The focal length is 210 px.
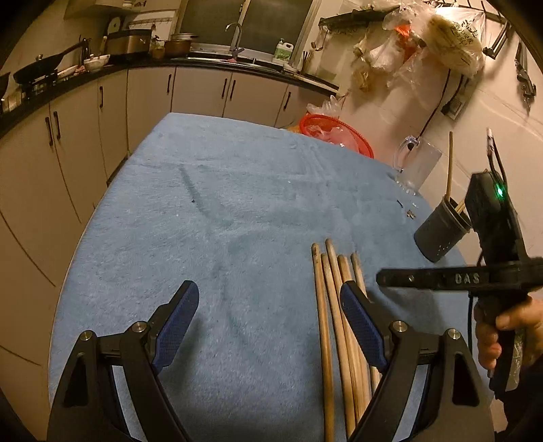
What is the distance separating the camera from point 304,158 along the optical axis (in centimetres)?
37.9

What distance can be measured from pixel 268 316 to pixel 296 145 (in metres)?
0.36

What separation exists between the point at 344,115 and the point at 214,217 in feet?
4.02

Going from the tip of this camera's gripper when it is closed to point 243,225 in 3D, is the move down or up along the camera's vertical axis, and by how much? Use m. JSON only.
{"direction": "up", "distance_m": 0.036}

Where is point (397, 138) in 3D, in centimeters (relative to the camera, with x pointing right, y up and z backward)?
(54.2, 37.4, -70.7)

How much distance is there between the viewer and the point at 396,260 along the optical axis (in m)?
0.26

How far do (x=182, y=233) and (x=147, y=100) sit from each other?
139.8 cm

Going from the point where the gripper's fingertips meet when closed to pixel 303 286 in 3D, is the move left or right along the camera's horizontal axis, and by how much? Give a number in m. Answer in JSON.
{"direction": "right", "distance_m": 0.031}

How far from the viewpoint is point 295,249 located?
0.708 ft

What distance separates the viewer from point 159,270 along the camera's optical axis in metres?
0.15

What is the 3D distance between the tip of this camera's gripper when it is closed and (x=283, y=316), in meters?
0.05

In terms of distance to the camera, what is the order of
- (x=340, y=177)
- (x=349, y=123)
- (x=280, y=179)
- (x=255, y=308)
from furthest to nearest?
1. (x=349, y=123)
2. (x=340, y=177)
3. (x=280, y=179)
4. (x=255, y=308)

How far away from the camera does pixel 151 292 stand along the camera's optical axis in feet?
0.46

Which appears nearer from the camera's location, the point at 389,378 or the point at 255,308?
the point at 389,378

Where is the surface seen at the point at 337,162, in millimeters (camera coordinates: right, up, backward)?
(144, 136, -417)

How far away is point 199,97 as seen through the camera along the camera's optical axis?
3.615ft

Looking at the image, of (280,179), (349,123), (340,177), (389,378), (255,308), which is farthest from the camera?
(349,123)

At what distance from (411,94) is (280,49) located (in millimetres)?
1328

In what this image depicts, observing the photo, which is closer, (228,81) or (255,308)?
(255,308)

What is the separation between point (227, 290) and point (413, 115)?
90.7 centimetres

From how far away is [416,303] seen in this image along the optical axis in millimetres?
211

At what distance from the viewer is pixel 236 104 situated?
1186 mm

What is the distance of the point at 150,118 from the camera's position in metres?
1.13

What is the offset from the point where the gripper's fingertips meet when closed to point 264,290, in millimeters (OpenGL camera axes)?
(-5, -20, -42)

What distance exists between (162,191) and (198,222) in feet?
0.21

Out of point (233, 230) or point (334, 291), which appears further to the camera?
point (233, 230)

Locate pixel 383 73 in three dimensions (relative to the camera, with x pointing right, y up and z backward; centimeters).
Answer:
(53.7, 72.4, -67.7)
